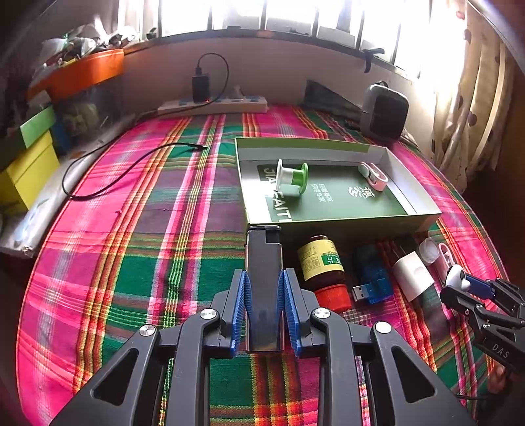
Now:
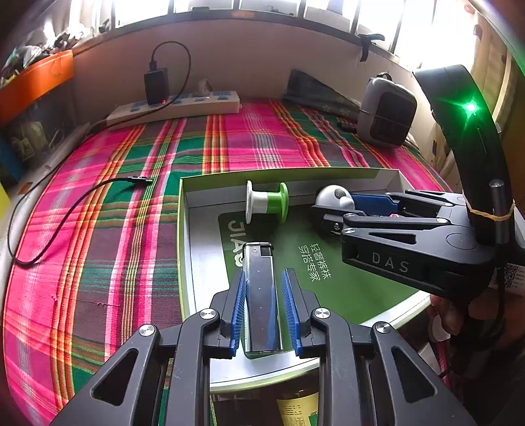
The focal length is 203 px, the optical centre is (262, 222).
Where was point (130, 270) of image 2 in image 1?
[194, 191]
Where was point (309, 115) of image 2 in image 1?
[322, 117]
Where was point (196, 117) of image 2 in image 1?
[233, 113]
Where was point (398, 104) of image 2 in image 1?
[392, 104]
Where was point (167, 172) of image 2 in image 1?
[218, 143]
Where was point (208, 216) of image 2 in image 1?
[250, 164]
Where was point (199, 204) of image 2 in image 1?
[244, 159]
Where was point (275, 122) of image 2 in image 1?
[295, 120]
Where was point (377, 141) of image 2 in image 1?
[376, 135]
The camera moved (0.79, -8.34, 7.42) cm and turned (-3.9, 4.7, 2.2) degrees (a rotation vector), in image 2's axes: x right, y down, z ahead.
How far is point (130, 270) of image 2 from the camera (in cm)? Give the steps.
Match in image 1: (194, 191)
Lens distortion: too large to triangulate
Depth by eye ≈ 13.0 cm
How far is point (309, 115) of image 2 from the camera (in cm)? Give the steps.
Match in image 1: (322, 117)
Lens distortion: too large to triangulate
Depth by eye ≈ 36.4 cm
